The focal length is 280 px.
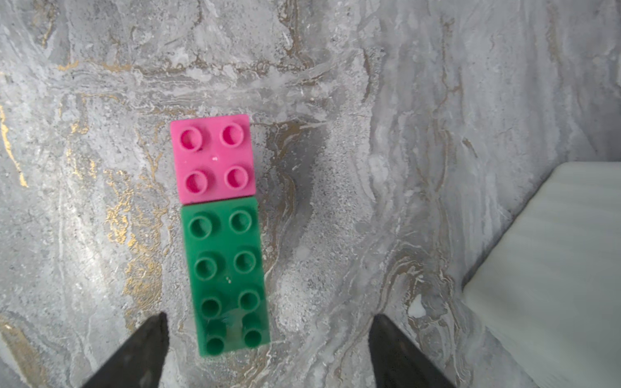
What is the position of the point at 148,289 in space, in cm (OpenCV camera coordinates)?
(-12.2, 6.6, 19.6)

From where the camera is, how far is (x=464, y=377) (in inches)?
12.60

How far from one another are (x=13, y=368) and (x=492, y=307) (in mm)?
371

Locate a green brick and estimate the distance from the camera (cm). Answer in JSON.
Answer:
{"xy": [227, 274], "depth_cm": 11.5}

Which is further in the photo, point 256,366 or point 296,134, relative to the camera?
point 256,366

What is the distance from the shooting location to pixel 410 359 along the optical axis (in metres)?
0.079

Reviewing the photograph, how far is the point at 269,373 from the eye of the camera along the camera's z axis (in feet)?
0.796

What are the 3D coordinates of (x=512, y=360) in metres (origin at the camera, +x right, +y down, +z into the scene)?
(0.208, 0.161, 0.340)

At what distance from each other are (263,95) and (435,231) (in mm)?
195

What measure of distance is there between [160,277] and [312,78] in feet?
0.603

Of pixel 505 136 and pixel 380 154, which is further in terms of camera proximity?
pixel 505 136

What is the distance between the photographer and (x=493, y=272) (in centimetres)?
28.3

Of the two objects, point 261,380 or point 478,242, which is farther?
point 478,242

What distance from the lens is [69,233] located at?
0.561 feet

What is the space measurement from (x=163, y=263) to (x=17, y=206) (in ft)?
0.327

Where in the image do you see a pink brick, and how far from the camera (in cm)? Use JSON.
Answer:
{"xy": [213, 158], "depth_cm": 10.7}

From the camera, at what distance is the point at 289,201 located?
22.4 cm

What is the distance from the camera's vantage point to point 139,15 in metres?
0.165

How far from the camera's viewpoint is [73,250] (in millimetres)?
173
